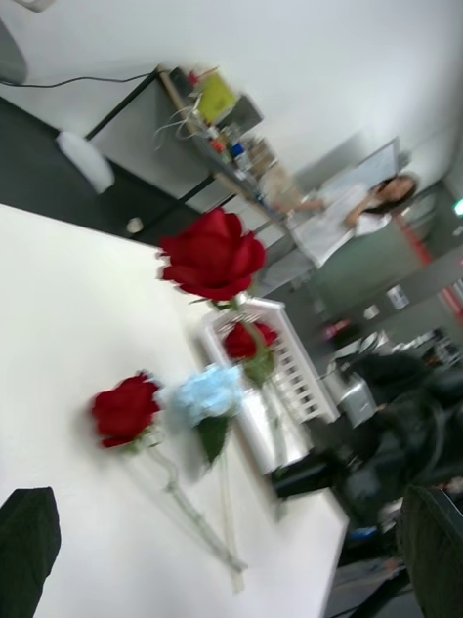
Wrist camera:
From the lens, the spot at pixel <268, 592> is about 0.536 meters away.
Between the spot at pixel <109, 416> and the spot at pixel <53, 182>, the one more in the foreground is the spot at pixel <109, 416>.
Going straight from the spot at pixel <251, 363> to the spot at pixel <254, 135> covers 2.501 meters.
Between the spot at pixel <279, 321> and the spot at pixel <76, 350>, the one more in the foreground is the spot at pixel <76, 350>.
The spot at pixel <251, 363> lies at roughly 0.806 meters from the camera.
The z-distance from the camera to the spot at pixel <254, 135> is 2.861 meters.
The distance of the spot at pixel <268, 592> from the spot at pixel <279, 321> is about 0.545 meters.
